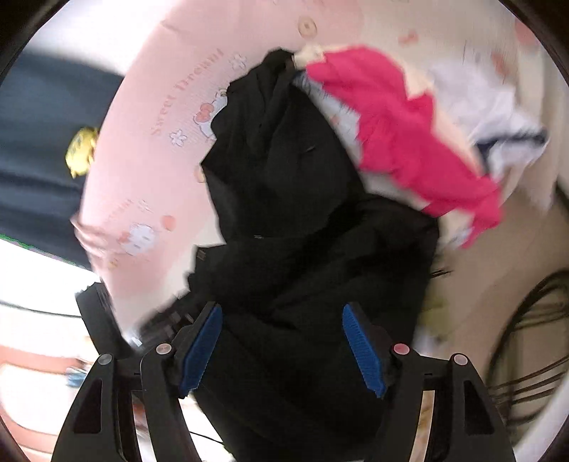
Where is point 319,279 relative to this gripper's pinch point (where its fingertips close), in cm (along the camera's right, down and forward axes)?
(3.6, -0.1, 8.5)

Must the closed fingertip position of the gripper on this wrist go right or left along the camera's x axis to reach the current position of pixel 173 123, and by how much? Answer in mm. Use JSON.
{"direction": "left", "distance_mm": 327}

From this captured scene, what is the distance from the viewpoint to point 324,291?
209mm

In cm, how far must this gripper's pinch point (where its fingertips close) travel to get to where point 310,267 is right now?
10.4

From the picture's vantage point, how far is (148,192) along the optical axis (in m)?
0.660

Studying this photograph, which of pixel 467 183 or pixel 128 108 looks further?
pixel 128 108

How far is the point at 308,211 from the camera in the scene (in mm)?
284

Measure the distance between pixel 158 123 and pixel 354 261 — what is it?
25.94 inches

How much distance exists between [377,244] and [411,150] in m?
0.143

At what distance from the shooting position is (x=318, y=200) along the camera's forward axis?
0.281m

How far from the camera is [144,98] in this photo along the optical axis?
17.31 inches

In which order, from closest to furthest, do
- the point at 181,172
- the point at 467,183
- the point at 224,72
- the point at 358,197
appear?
the point at 467,183
the point at 358,197
the point at 224,72
the point at 181,172

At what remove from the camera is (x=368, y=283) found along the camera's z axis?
0.653ft

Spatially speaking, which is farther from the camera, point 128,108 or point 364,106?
point 128,108

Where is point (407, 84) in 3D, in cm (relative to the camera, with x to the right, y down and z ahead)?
(18.5, -23.7, 22.3)

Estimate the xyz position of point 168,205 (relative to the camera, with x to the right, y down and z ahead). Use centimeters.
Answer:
(-41.8, -13.7, 71.3)

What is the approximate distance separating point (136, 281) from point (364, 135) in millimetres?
869

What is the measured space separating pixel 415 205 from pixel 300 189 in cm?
16.0

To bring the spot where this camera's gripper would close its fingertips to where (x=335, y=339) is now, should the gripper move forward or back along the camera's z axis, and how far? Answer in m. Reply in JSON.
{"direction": "forward", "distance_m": 0.059}

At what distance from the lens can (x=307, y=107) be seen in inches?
12.67

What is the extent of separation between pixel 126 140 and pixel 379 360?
79.4 centimetres

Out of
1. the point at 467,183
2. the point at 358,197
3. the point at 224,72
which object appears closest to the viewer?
the point at 467,183

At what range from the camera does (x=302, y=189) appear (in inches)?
11.66

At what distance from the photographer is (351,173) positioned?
28.2 cm

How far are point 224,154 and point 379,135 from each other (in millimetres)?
270

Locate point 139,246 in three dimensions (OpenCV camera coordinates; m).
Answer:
(-0.578, 0.012, 0.749)

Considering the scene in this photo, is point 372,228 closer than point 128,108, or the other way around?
point 372,228
